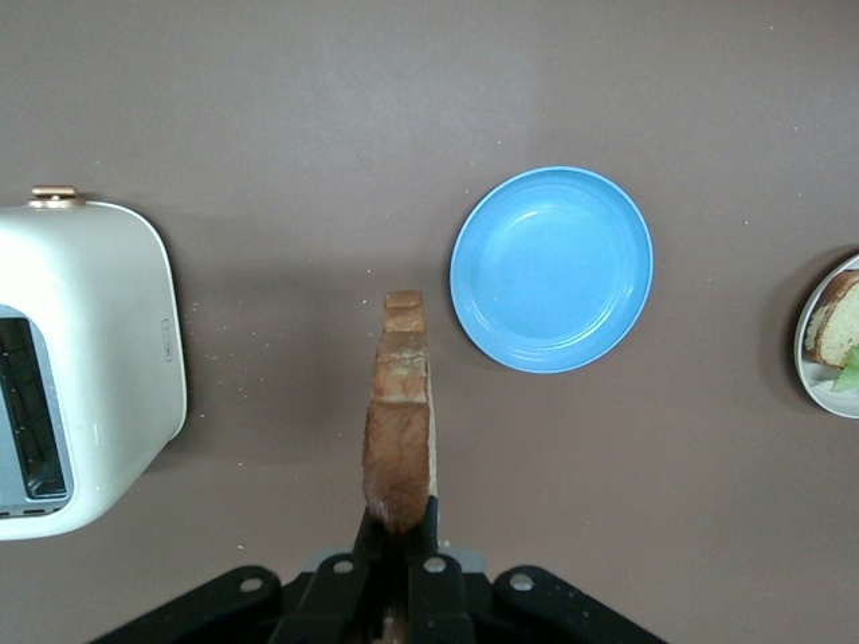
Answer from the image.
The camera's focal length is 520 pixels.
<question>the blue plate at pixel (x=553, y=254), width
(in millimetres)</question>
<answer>196 millimetres</answer>
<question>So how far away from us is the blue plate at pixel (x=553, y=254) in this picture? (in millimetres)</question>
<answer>It's 506 millimetres away.</answer>
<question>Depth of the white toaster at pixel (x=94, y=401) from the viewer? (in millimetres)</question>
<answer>347 millimetres from the camera.</answer>
